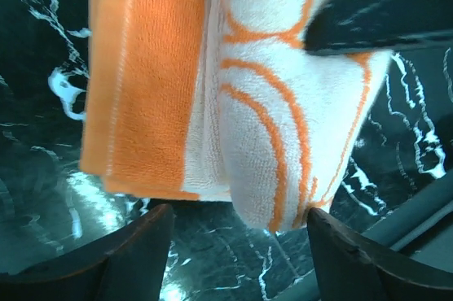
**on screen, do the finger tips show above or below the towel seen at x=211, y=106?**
Below

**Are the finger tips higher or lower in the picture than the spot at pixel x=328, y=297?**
Higher

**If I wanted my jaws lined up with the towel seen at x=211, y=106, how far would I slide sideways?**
Left: 15 mm

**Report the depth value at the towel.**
Around 159 mm

